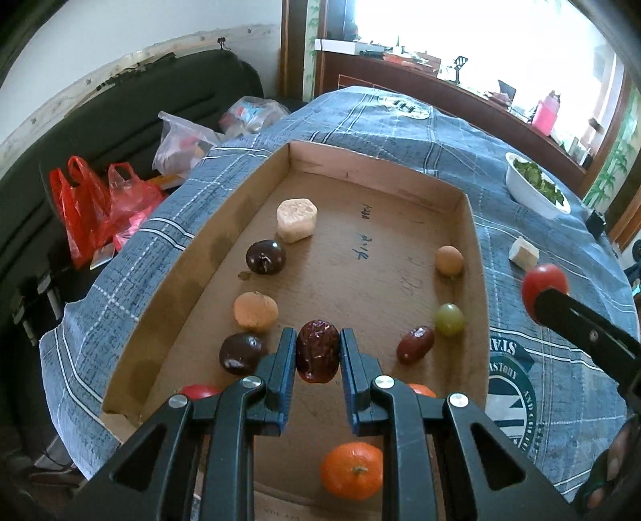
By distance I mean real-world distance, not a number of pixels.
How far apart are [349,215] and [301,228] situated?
0.058 metres

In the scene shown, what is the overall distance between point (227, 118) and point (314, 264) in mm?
851

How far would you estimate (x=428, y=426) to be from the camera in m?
0.064

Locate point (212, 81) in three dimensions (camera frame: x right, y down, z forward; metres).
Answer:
(-0.435, -0.786, 0.732)

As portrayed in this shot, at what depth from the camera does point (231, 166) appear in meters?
0.251

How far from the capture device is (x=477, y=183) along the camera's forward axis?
29.9 cm

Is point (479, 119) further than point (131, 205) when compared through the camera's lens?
Yes

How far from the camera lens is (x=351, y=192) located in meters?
0.246

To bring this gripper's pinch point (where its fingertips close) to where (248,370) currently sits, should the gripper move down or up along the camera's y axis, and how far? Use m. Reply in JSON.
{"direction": "down", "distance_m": 0.020}

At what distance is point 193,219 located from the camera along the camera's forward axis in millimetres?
198

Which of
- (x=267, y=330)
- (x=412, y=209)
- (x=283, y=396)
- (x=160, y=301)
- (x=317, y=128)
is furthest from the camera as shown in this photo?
(x=317, y=128)

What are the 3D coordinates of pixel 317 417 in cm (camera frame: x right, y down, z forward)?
(0.0, 8.5, 12.7)

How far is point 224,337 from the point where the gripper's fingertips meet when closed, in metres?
0.065

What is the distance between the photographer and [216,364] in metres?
0.139

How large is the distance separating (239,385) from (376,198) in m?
0.221

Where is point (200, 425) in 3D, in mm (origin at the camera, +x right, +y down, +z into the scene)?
(-39, 52, 64)

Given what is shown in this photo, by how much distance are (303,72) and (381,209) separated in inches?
51.12

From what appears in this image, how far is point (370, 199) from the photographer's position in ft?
0.794

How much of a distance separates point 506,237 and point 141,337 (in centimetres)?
36.5

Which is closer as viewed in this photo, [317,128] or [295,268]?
[295,268]

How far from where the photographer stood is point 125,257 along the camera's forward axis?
16.2cm

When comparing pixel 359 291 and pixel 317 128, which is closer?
pixel 359 291

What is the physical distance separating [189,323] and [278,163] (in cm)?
17.4

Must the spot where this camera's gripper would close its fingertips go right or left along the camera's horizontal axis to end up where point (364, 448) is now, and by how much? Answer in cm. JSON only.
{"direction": "right", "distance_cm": 2.4}

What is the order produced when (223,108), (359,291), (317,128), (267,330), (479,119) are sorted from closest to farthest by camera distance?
(267,330) < (359,291) < (317,128) < (479,119) < (223,108)

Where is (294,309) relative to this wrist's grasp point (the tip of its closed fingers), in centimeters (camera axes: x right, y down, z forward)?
(-1.6, -0.9, 3.6)

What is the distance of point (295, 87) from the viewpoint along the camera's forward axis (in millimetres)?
1083
